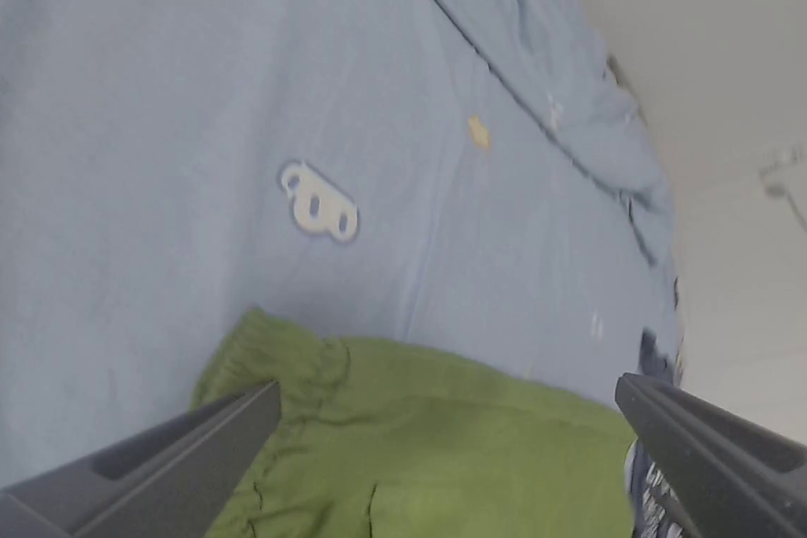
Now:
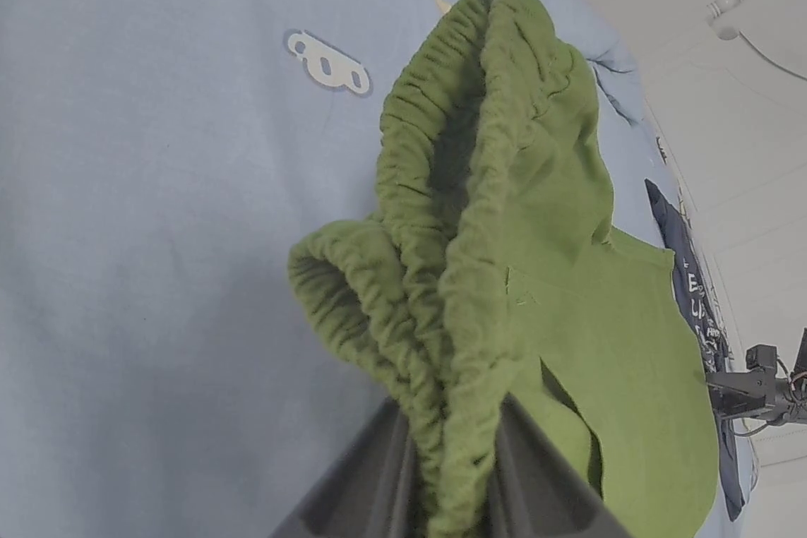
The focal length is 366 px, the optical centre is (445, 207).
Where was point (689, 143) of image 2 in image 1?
[706, 292]
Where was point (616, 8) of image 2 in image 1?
[674, 134]
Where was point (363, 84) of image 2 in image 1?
[349, 229]
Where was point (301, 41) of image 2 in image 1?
[297, 174]
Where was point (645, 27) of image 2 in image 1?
[696, 162]
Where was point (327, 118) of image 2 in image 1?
[294, 268]
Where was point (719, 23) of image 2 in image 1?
[770, 177]
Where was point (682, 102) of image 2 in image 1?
[711, 248]
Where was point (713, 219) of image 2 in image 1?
[707, 376]
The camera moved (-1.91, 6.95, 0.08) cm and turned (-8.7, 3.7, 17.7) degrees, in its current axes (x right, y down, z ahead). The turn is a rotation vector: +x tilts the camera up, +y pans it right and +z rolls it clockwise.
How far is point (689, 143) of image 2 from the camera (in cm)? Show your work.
Match in image 1: (706, 292)
Lens distortion: too large to triangulate
Depth ≈ 102.5 cm
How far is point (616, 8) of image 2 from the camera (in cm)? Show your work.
Match in image 1: (674, 134)
Lens distortion: too large to triangulate
Depth ≈ 133.0 cm
